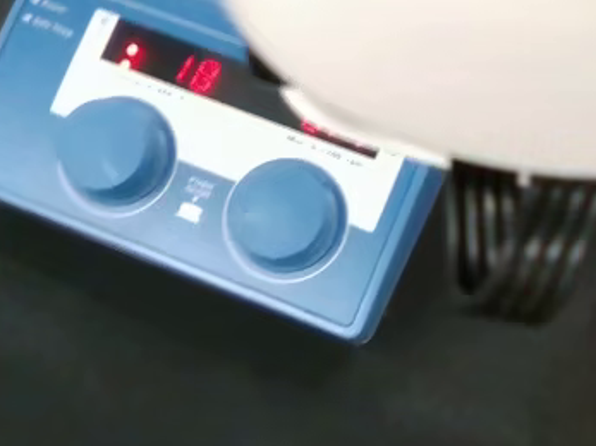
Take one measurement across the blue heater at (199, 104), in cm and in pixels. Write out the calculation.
Physical size ≈ 16.1 cm
Endpoints: (6, 23), (432, 202)
Apparent size = √((432 - 6)² + (202 - 23)²) = 462 px
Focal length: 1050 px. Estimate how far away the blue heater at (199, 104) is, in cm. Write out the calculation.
Distance from the camera = focal length × physical size / apparent size = 1050 × 16.1 / 462 = 36.6 cm
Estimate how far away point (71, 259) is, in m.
0.374
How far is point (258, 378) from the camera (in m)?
0.353
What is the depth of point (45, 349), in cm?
35.8
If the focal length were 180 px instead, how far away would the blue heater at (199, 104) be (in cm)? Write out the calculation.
Distance from the camera = focal length × physical size / apparent size = 180 × 16.1 / 462 = 6.3 cm
